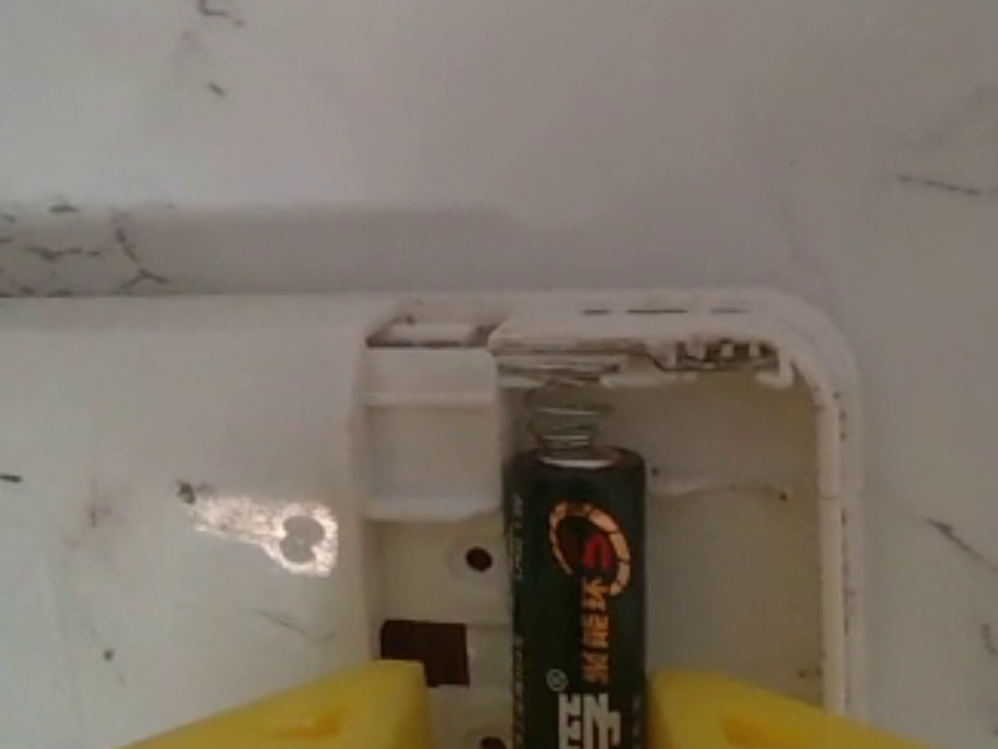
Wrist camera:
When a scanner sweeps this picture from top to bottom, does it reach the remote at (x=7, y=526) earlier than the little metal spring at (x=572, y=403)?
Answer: no
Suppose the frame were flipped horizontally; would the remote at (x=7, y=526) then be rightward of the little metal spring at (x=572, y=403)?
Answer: yes
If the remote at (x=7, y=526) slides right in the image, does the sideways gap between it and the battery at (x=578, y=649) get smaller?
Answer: yes
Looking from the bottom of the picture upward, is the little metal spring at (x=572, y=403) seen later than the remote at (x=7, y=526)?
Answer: yes
